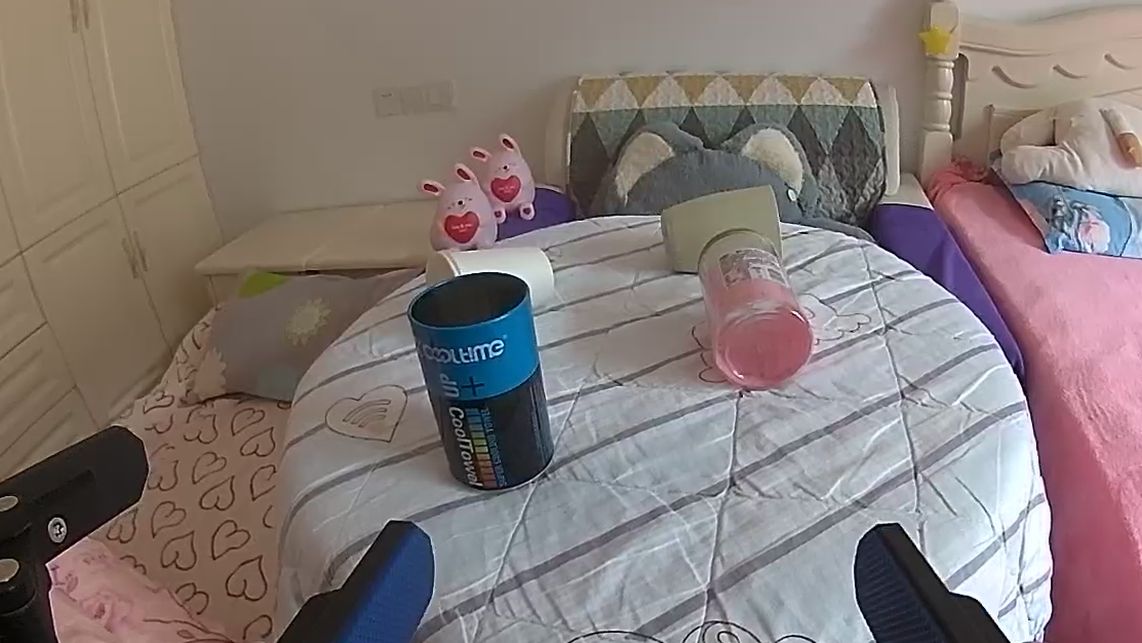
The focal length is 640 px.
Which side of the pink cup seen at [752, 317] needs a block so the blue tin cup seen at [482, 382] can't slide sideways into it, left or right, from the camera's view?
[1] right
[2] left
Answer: 2
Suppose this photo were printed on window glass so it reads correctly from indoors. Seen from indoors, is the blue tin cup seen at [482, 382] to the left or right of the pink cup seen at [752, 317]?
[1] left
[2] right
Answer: 1
